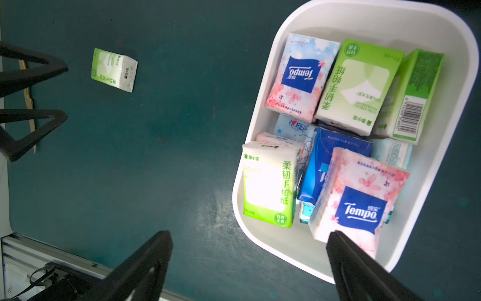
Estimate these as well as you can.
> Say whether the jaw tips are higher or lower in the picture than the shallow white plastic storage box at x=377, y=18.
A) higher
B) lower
B
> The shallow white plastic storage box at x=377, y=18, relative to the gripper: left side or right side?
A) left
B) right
B
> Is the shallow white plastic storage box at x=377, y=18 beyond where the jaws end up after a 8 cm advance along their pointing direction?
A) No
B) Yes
B
